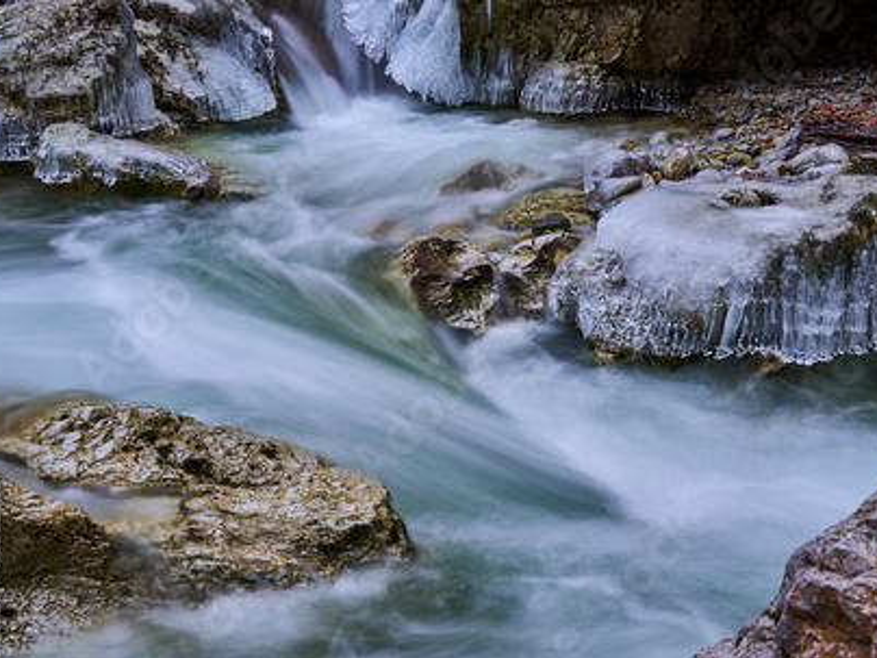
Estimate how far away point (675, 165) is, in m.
6.914
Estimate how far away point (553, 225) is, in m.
6.203
